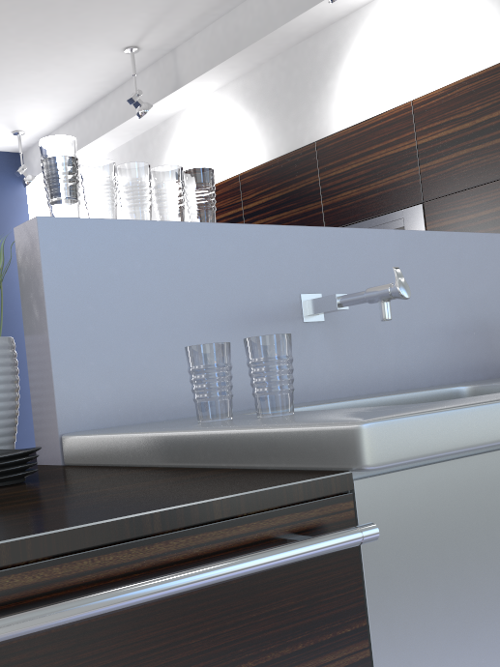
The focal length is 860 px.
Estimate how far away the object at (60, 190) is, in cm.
161.9
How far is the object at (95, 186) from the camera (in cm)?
166.7
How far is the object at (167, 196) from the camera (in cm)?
176.1
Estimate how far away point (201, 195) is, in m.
1.77
